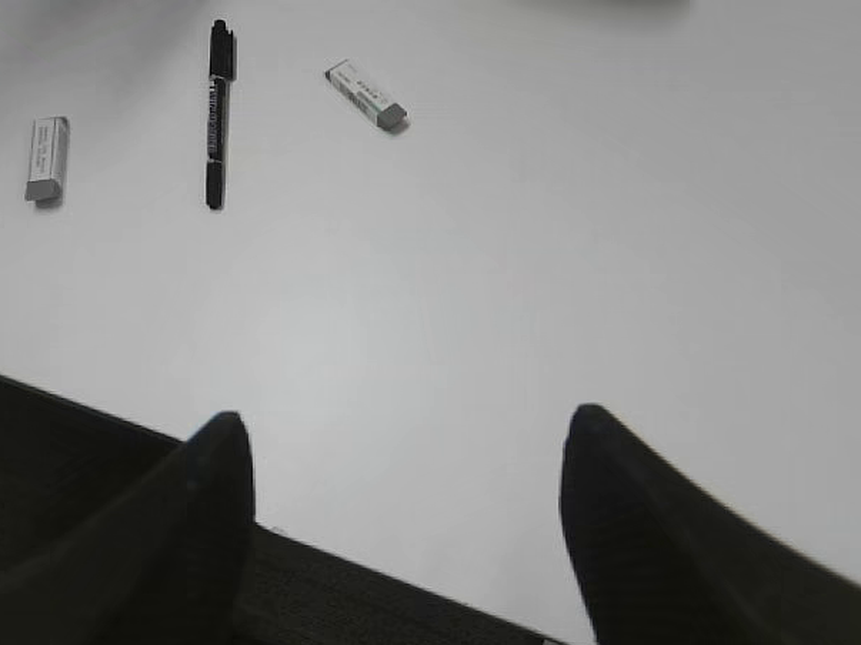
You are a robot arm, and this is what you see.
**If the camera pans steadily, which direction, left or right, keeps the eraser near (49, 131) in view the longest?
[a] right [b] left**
b

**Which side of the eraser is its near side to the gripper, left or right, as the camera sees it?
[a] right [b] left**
a

